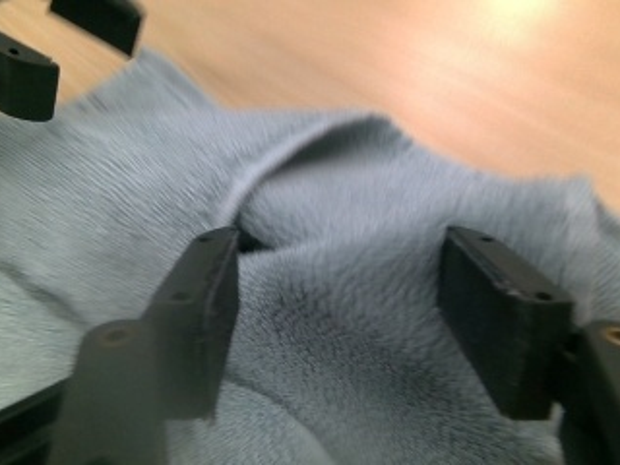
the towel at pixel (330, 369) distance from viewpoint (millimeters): 105
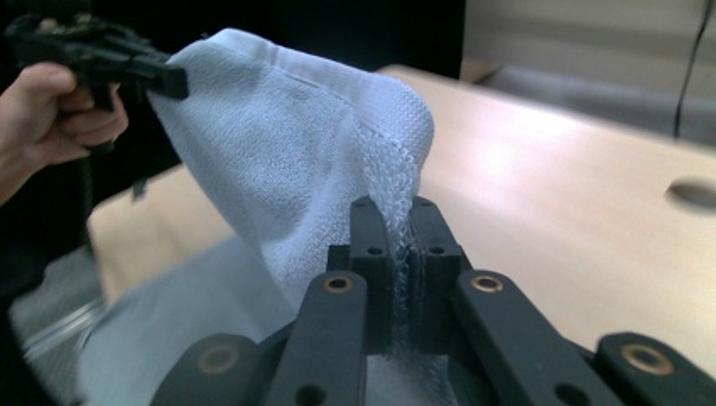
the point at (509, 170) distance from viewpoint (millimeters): 446
